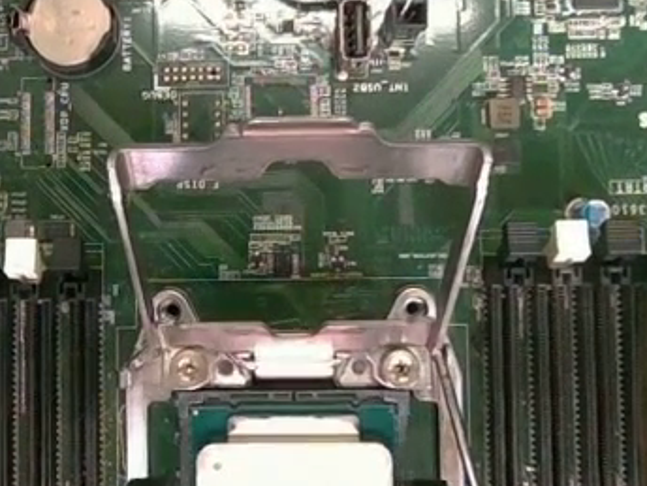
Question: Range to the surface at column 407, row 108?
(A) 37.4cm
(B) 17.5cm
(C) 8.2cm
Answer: (B)

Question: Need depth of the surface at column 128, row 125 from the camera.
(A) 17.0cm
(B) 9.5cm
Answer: (A)

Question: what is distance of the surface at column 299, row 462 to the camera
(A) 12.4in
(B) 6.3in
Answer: (B)

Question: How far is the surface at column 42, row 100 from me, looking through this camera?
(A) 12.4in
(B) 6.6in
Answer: (B)

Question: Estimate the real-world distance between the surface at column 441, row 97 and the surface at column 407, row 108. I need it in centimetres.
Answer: 0.8cm

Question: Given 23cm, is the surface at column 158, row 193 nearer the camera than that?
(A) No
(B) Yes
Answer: (B)

